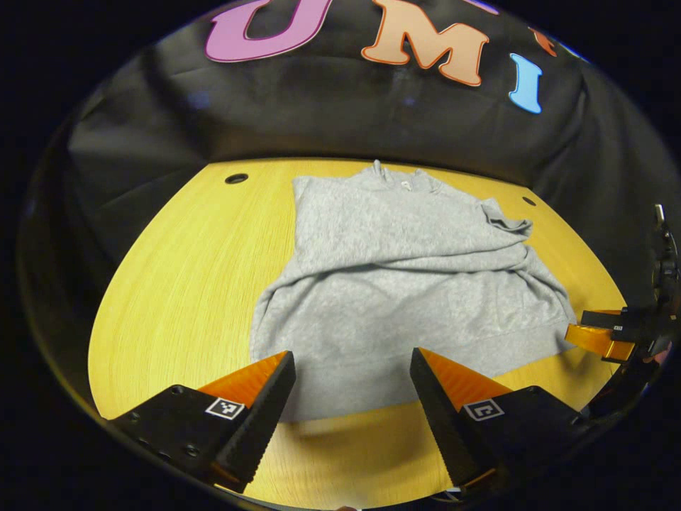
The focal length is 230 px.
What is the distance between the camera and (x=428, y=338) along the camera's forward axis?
194 millimetres

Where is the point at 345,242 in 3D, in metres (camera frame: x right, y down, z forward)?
(0.005, -0.017, 0.253)

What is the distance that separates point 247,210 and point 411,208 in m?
0.259

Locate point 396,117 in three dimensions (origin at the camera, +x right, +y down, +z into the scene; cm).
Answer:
(12.2, -36.3, 42.1)

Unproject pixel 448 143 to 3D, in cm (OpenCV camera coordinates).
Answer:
(27.0, -33.1, 46.7)

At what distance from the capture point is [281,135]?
45.3 cm

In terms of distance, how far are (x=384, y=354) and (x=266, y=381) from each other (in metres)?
0.116

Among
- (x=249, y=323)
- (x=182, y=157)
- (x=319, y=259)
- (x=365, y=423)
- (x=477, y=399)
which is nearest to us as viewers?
(x=477, y=399)

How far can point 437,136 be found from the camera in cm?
45.4

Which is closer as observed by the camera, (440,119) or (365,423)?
(365,423)

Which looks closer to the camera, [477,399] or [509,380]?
[477,399]

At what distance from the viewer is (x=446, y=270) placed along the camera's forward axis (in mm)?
251

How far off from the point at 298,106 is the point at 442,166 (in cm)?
40.8

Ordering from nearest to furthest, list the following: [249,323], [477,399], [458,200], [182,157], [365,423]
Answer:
1. [477,399]
2. [365,423]
3. [249,323]
4. [458,200]
5. [182,157]

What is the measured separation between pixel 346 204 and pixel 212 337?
24.7 cm

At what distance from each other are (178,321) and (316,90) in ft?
1.718

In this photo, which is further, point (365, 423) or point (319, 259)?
point (319, 259)

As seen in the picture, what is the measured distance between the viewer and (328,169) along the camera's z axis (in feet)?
1.581

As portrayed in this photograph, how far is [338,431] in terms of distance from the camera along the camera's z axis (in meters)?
0.131

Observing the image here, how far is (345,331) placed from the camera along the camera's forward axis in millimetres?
199

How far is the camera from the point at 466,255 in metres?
0.263

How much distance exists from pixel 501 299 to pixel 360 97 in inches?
19.86

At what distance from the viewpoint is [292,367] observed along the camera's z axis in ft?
0.457
